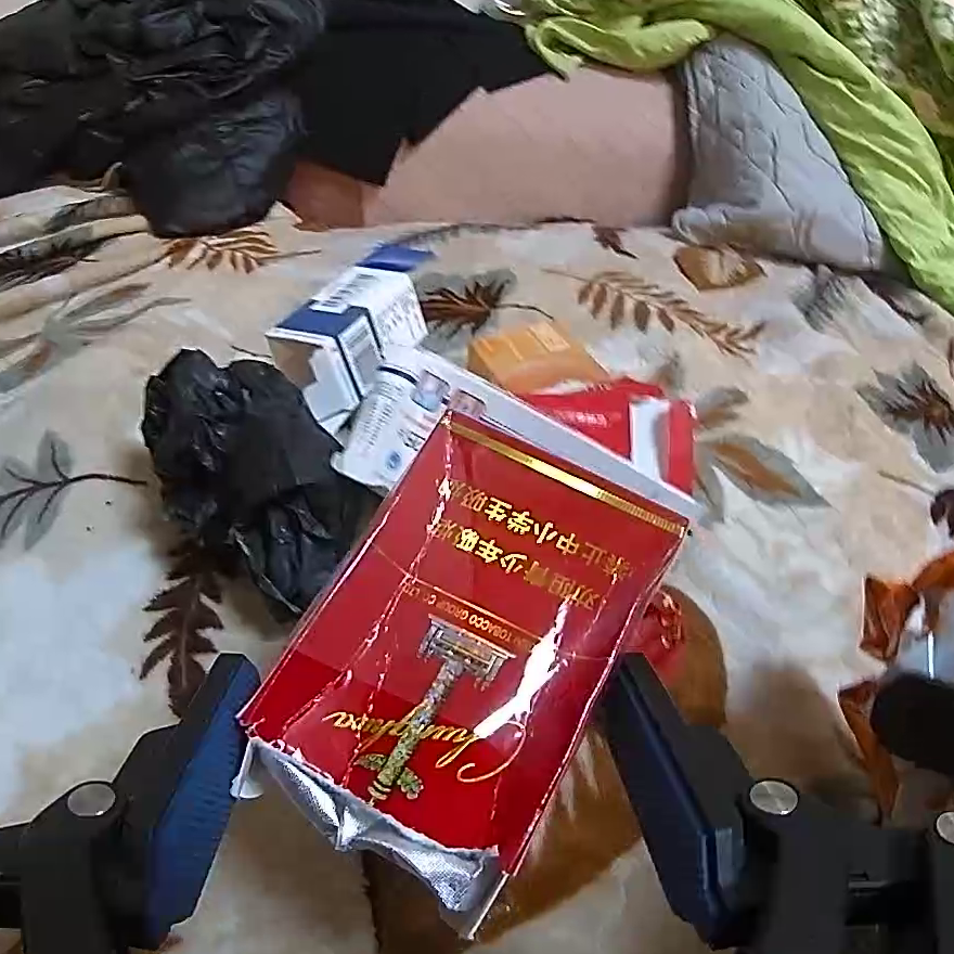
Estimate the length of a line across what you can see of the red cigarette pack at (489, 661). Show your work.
Actual span ≈ 5.0 cm
Edges: (346, 564), (586, 726)
Apparent span = √((586 - 346)² + (726 - 564)²) = 290 px
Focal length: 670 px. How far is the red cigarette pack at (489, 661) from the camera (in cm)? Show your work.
Depth = focal length · actual span / apparent span = 670 · 5.0 / 290 = 11.6 cm
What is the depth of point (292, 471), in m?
0.201
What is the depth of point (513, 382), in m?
0.283
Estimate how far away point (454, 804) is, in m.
0.094
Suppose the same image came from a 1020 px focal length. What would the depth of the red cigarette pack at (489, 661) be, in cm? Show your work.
Depth = focal length · actual span / apparent span = 1020 · 5.0 / 290 = 17.6 cm
